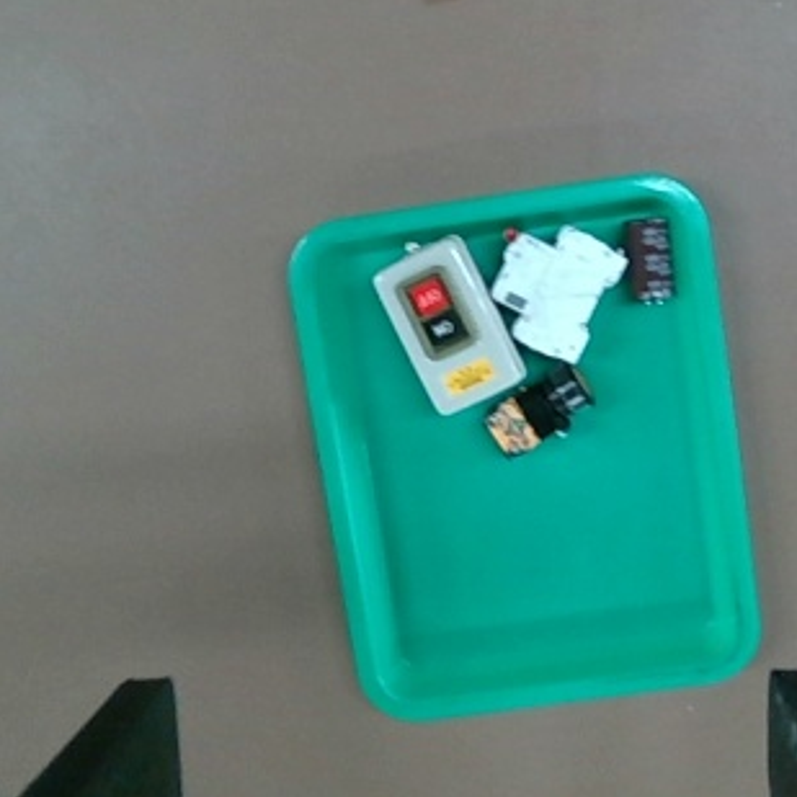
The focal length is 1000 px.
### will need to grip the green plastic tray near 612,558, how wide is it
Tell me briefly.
26.5 centimetres

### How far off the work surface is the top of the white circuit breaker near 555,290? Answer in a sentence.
It reaches 3.5 centimetres.

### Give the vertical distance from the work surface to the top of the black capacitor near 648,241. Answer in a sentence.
It reaches 2.7 centimetres.

